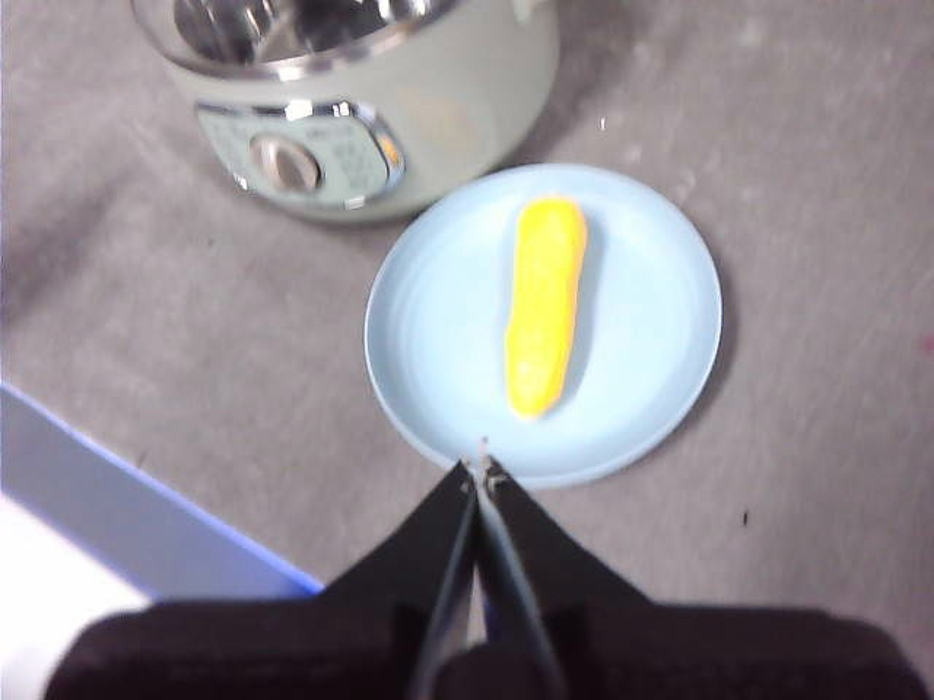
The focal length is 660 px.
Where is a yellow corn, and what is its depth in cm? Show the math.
Pixel: (543, 305)
Opposite edges: (532, 418), (556, 196)
Apparent span = sqrt((556 - 532)^2 + (418 - 196)^2) = 223 px
Actual span ≈ 13.1 cm
Distance = focal length * actual span / apparent span = 660 * 13.1 / 223 = 38.8 cm
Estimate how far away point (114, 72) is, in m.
0.595
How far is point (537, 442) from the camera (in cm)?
35.6
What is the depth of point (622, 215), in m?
0.403
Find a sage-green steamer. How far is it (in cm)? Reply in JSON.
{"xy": [440, 88], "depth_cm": 35.6}
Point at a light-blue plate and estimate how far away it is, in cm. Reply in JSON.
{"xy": [650, 312], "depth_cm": 37.8}
